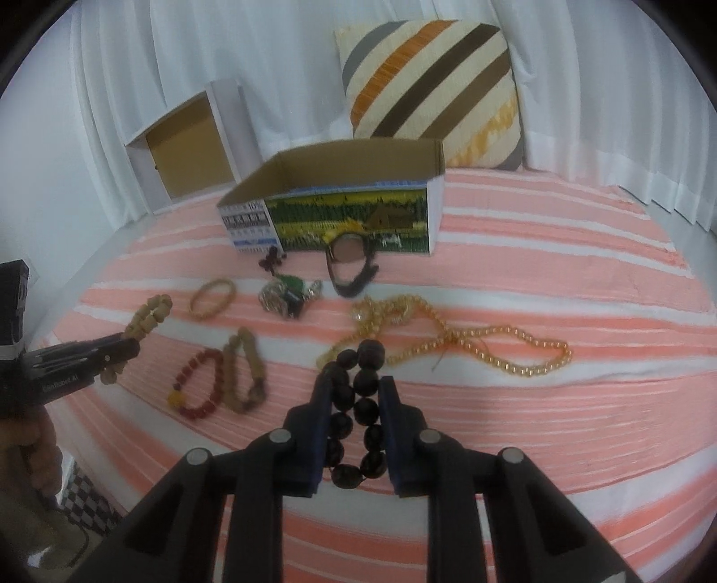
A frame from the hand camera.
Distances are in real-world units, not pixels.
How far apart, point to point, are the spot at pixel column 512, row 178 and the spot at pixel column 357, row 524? It comes to 606 mm.
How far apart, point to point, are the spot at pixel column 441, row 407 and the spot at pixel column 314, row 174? It comes to 439 mm.
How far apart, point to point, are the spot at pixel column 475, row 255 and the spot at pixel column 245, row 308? It comes to 261 mm.
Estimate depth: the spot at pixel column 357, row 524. Roughly 125 mm from the viewpoint.
